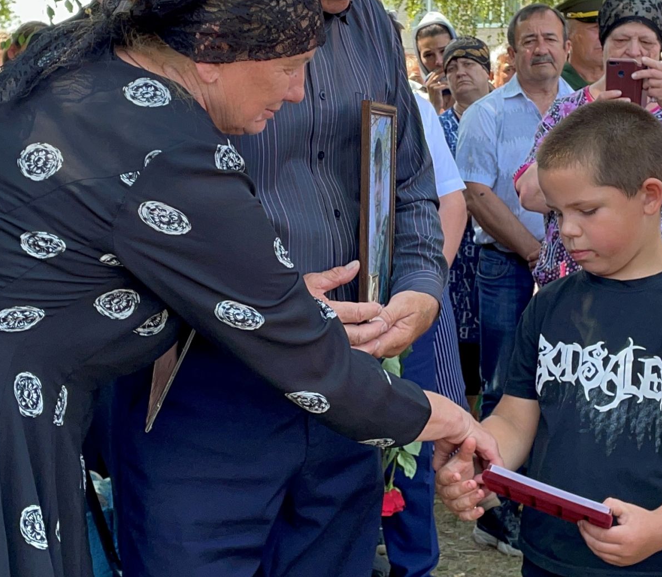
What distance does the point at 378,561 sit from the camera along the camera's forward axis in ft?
16.0

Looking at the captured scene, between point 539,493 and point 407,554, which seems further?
point 407,554

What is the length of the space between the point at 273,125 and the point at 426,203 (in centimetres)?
50

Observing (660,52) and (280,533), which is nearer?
(280,533)

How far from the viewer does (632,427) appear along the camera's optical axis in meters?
2.49

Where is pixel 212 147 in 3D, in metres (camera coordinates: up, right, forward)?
(0.20, -0.17, 1.77)

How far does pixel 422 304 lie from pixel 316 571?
1.74 feet

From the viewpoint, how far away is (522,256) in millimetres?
5056

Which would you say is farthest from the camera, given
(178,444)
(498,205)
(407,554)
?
(498,205)

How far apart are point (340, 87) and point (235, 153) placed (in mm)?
569

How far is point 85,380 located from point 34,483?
17 cm

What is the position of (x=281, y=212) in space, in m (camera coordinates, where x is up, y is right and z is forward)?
(0.13, -0.09, 2.23)

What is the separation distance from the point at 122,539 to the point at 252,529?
230 mm

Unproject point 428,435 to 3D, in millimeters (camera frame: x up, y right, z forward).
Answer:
(-253, 167, 2192)

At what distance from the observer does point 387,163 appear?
242 centimetres

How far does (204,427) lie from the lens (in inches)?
84.6

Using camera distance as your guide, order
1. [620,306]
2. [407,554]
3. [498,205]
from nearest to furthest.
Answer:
[620,306] → [407,554] → [498,205]

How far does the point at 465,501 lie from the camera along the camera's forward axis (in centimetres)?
242

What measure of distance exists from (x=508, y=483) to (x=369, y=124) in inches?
27.3

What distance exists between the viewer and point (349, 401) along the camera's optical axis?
195cm

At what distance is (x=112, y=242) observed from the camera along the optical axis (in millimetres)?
1722

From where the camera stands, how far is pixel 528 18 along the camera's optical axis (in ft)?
18.3

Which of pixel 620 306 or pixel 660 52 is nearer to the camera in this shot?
pixel 620 306
